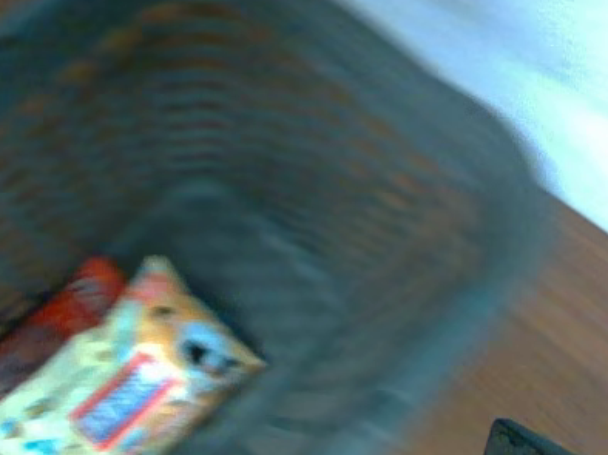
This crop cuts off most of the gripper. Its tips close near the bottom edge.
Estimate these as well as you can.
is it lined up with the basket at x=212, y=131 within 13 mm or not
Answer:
Nope
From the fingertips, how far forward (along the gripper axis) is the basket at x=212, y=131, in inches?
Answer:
15.8 in in the pointing direction.
